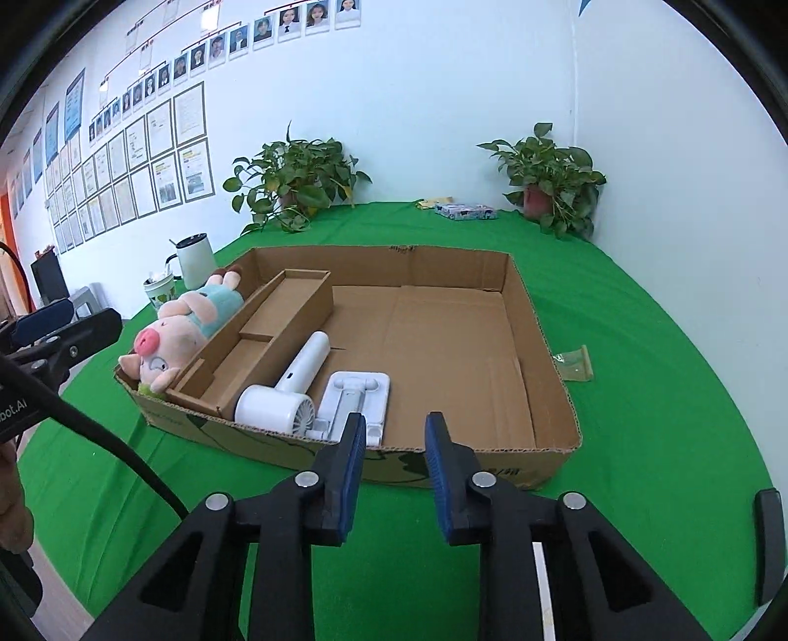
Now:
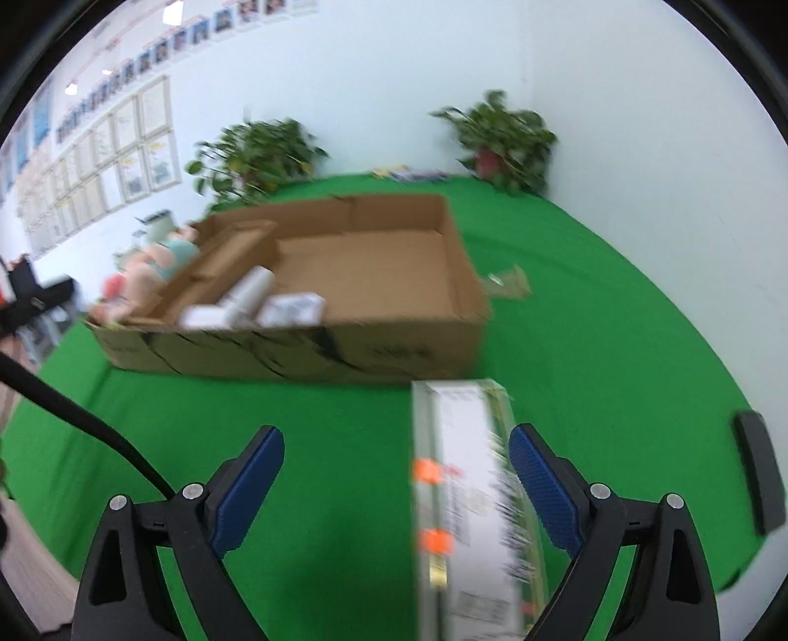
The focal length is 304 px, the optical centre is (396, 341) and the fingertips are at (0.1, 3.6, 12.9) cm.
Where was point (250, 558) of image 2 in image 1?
out of view
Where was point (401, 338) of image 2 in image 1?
[494, 463]
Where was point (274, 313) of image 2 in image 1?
[340, 398]
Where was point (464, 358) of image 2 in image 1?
[546, 474]
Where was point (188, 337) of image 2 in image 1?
[245, 432]
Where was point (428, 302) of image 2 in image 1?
[502, 396]
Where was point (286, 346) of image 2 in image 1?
[368, 459]
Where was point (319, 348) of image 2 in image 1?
[405, 465]
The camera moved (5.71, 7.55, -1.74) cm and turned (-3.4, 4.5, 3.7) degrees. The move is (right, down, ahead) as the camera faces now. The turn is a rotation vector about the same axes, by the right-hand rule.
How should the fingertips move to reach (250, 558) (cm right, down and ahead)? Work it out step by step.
Match in image 1: out of view, so can't triangulate
Estimated depth ≈ 15.7 cm
Right of the camera ≈ -10.4 cm
Down from the camera ≈ 15.5 cm
From the fingertips = (right, down, depth) - fingertips = (-10.4, 15.5, 15.7) - (0.1, 3.6, 12.9) = (-10.5, 11.9, 2.8) cm
Between the fingers? no
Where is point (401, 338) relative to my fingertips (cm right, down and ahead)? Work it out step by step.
Match in image 1: (494, 463)
Lens distortion: too large to triangulate
Estimated depth ≈ 23.2 cm
Right of the camera = (x - centre x) · depth / focal length = (401 - 396) · 23.2 / 304 = 0.4 cm
Down from the camera = (y - centre y) · depth / focal length = (338 - 341) · 23.2 / 304 = -0.2 cm
From the fingertips = (right, down, depth) - fingertips = (0.4, -0.2, 23.2) - (0.1, 3.6, 12.9) = (0.3, -3.8, 10.3) cm
Between the fingers? no
